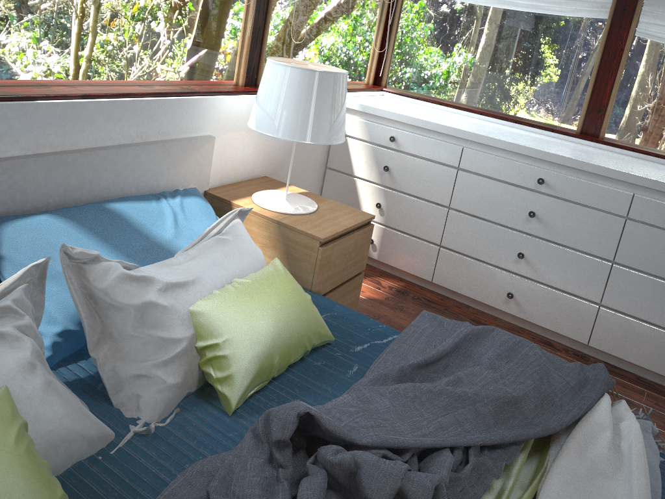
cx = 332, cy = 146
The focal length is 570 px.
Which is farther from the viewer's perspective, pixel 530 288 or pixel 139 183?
pixel 530 288

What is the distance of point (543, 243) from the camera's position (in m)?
2.67

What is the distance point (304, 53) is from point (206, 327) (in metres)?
1.85

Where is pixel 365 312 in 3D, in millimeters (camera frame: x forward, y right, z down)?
(2661, 157, 777)

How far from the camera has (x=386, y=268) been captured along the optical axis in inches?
124

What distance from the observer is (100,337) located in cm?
140

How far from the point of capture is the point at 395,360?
1.59m

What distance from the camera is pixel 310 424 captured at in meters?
1.18

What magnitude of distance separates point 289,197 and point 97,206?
2.80 feet

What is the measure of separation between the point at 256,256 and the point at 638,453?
1.14m

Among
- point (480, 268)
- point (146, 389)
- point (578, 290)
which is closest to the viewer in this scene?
point (146, 389)

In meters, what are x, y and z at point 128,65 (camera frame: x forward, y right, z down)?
(2.09, -0.75, -0.30)

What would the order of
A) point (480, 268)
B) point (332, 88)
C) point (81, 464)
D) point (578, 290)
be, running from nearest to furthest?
point (81, 464) → point (332, 88) → point (578, 290) → point (480, 268)

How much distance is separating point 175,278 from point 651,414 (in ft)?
6.51

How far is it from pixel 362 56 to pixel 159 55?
1.65 metres

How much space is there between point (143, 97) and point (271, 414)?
4.14ft

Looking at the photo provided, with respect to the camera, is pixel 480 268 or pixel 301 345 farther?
pixel 480 268

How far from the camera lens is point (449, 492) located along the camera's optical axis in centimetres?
116

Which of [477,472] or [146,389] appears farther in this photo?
[146,389]

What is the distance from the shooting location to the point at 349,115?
3.15 meters

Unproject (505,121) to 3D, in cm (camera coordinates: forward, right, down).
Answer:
(329, 100, -14)

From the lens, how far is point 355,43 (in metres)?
3.48

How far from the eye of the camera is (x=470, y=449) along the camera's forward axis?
125cm
